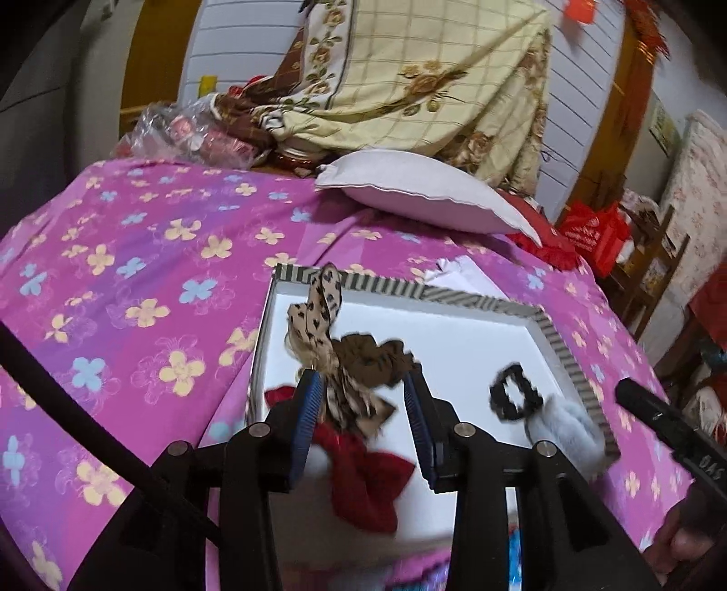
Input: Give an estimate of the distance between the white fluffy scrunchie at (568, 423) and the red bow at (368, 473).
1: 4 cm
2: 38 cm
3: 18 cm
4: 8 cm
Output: 3
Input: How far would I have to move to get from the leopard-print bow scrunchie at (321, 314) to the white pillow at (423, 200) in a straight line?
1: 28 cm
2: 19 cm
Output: 1
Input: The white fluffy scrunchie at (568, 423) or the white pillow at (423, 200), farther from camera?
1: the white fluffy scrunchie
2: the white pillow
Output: 2
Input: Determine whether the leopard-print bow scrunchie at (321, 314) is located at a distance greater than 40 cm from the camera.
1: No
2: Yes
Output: 1
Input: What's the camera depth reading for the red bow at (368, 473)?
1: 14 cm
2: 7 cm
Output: 1
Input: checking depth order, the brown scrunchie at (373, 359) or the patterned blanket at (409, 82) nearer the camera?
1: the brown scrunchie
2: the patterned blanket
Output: 1
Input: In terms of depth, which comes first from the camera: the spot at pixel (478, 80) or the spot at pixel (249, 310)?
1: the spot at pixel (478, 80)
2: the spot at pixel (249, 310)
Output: 2
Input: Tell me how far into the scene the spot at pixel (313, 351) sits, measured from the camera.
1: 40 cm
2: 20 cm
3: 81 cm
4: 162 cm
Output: 2
